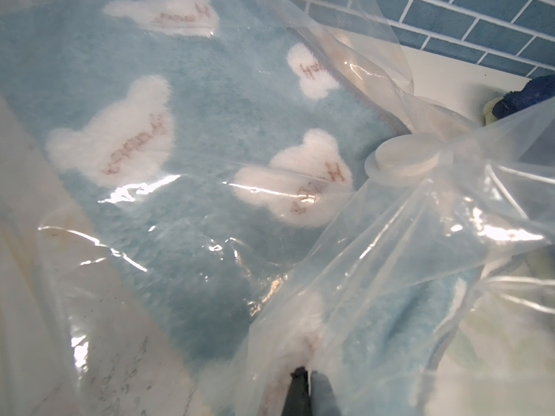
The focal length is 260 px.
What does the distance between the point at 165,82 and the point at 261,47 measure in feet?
0.226

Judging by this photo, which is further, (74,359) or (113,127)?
(74,359)

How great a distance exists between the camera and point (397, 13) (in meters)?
0.390

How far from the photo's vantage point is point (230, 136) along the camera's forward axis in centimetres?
15.3

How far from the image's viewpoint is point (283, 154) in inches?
6.15

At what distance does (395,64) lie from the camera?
378mm

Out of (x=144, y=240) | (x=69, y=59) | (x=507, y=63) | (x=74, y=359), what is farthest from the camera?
(x=507, y=63)

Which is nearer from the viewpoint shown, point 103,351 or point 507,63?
point 103,351

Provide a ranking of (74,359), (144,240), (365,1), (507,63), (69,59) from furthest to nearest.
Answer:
(507,63), (365,1), (74,359), (69,59), (144,240)

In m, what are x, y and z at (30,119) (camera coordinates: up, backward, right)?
(0.040, -0.145, -0.117)

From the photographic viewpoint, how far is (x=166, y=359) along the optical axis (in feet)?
0.625

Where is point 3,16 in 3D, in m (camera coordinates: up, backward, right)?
(0.094, -0.162, -0.141)

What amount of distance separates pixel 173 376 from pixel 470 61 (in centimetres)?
61.0

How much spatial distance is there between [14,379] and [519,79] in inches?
28.53

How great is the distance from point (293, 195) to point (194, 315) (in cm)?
7.8

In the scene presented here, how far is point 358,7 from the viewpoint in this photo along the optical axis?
0.390 metres

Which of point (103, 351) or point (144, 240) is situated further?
point (103, 351)

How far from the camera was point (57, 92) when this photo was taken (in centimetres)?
14.9

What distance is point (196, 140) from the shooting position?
150 mm

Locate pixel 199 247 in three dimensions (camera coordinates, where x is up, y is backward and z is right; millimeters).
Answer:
(-19, -135, -38)

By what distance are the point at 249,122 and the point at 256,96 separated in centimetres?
2.0

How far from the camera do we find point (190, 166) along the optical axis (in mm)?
144

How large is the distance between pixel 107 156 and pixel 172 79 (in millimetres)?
54
